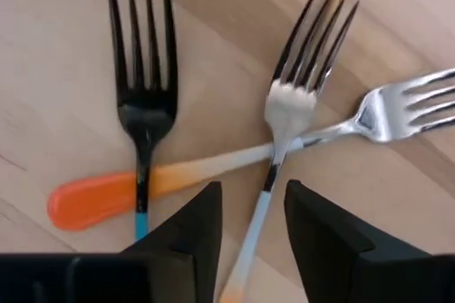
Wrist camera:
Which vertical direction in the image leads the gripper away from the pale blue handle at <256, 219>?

Up.

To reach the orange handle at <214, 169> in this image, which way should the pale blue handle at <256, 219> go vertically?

Up.

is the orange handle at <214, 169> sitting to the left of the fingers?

Yes.

